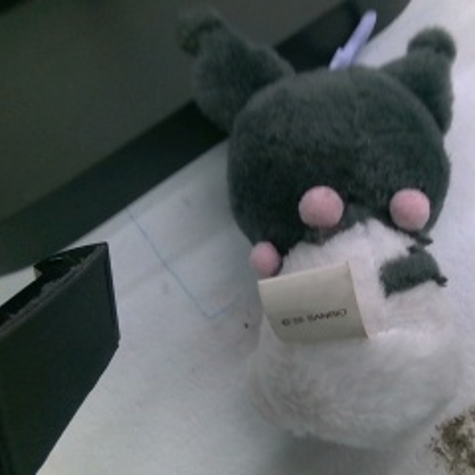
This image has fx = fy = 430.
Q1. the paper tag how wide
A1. 17 millimeters.

